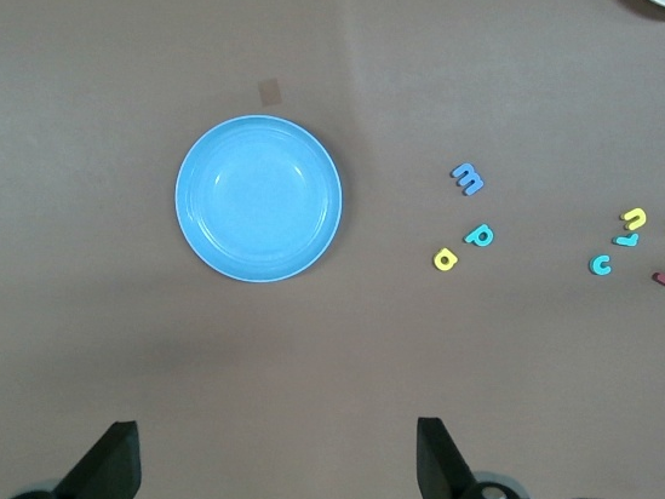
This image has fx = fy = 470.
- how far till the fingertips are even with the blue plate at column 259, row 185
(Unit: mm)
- 421 mm from the fingertips.
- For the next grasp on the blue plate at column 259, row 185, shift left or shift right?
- The answer is left.
